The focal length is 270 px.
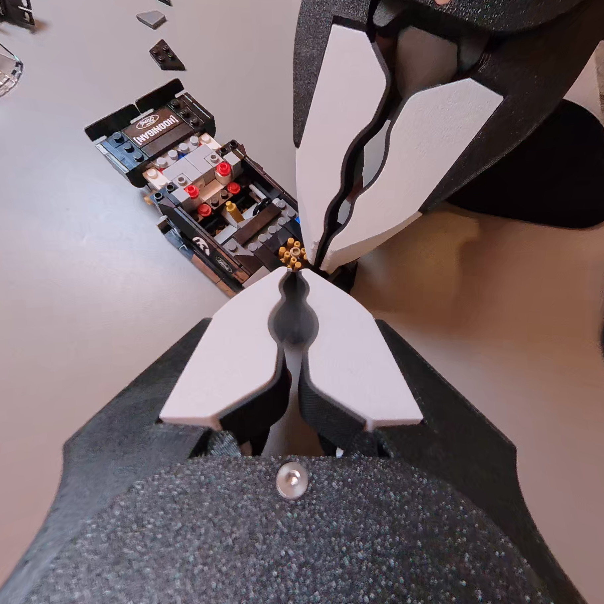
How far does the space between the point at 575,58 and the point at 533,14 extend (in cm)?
1.8

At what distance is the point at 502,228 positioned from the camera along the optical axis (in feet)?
0.71

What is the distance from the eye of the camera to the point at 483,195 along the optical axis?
0.681ft

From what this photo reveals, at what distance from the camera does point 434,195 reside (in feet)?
0.34

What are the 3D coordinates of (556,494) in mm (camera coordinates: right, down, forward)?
(155, 117, 169)

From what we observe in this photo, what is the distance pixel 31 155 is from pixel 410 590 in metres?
0.26

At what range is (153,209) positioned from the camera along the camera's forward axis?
0.17 m

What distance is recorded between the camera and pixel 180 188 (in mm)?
146

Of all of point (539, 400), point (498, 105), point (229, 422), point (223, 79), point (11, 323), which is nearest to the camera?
point (229, 422)

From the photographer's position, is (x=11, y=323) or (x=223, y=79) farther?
(x=223, y=79)

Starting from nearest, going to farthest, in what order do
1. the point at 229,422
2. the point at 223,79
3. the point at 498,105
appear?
1. the point at 229,422
2. the point at 498,105
3. the point at 223,79

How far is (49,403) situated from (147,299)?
2.70 inches

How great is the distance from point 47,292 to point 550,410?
1.050 feet

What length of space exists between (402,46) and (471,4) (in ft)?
0.11

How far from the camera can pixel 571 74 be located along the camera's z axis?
3.04 inches

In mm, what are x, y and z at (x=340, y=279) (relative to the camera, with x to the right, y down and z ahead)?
(24, -15, 170)

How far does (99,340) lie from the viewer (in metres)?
0.15

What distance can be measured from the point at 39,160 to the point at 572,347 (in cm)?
38.6

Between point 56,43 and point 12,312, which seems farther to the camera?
point 56,43

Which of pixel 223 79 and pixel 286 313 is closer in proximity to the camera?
pixel 286 313

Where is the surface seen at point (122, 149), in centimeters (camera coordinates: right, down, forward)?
(-10.0, -8.5, 14.5)

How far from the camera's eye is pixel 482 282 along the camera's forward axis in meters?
0.20

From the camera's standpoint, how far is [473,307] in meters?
0.19
